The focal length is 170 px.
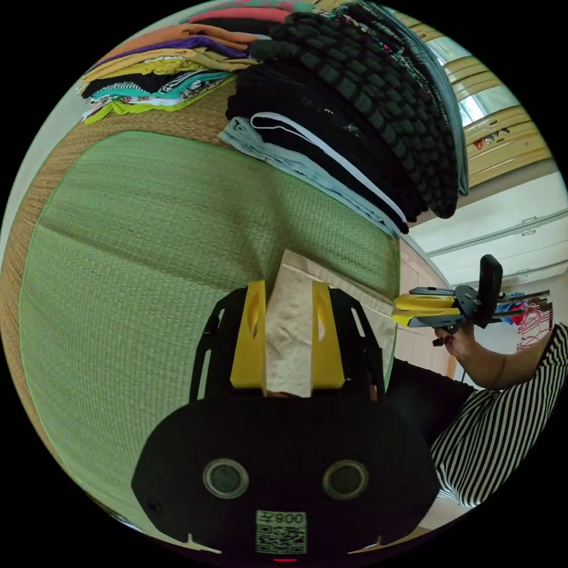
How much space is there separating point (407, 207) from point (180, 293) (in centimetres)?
35.5

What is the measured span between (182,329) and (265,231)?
0.140 m

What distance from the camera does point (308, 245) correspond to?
0.681 feet

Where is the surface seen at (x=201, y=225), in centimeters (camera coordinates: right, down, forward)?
(-9.1, -6.9, 15.8)

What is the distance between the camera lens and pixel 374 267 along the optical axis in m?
0.253

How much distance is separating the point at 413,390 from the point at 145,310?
444 mm

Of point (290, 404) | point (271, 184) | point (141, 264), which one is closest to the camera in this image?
point (290, 404)

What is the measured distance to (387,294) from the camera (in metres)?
0.260

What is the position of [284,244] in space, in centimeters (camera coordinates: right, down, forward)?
(-0.2, -5.5, 19.5)

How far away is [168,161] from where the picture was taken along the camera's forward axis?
0.143 meters

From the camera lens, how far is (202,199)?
16.0 cm

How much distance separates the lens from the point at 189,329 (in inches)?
5.64

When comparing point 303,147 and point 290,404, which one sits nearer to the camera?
point 290,404

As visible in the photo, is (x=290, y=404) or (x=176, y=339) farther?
(x=176, y=339)

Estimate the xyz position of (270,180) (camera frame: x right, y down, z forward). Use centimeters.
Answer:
(-2.1, -15.0, 19.8)

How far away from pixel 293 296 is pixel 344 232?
0.436ft

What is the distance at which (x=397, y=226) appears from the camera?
267 millimetres

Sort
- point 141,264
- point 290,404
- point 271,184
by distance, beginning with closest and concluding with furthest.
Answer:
point 290,404 → point 141,264 → point 271,184

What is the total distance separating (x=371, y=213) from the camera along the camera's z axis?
255 millimetres

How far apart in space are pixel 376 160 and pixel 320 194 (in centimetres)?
9.9

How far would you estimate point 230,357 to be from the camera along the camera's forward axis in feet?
0.232

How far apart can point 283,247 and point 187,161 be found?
0.175 m
